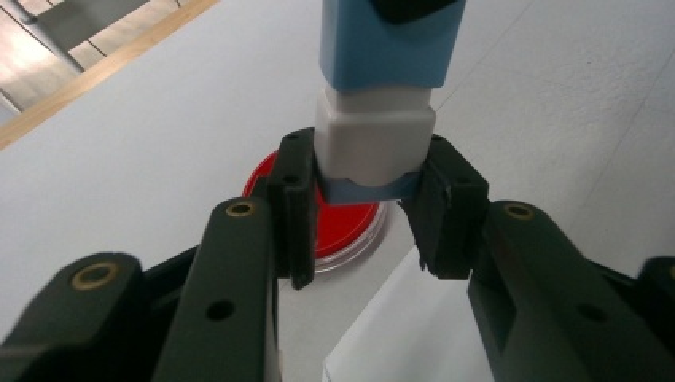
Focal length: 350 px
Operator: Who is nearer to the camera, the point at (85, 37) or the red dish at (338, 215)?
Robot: The red dish at (338, 215).
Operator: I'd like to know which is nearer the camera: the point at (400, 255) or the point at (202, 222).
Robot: The point at (400, 255).
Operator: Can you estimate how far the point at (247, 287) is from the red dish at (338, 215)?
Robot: 11.7 centimetres.
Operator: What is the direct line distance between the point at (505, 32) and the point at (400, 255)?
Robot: 18.8 centimetres.
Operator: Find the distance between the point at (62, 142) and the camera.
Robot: 28.5 centimetres.
